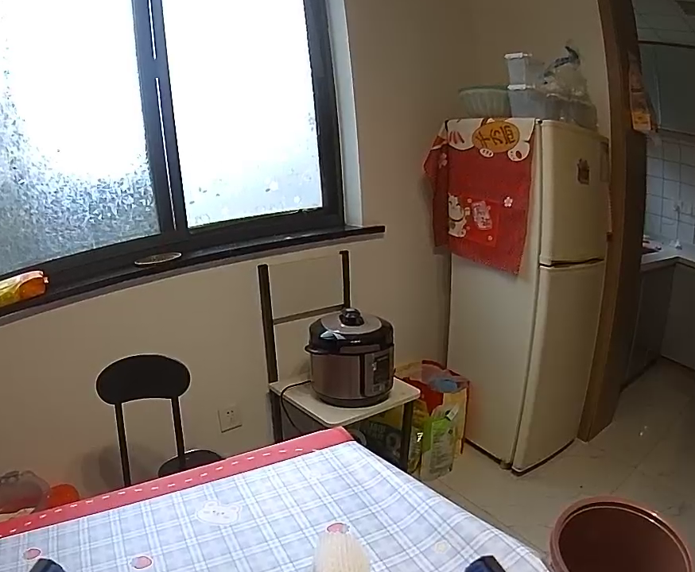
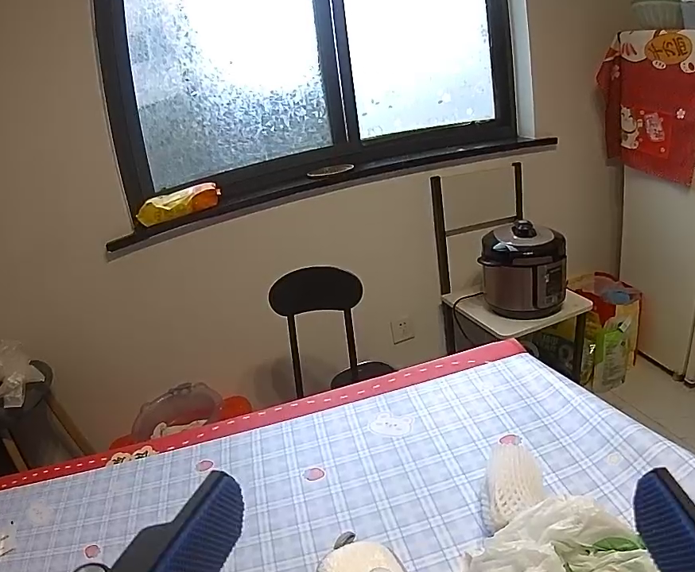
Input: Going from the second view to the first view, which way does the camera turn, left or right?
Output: right
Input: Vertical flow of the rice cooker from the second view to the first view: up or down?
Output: down
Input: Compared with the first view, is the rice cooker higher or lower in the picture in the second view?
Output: higher
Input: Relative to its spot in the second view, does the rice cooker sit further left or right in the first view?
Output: left
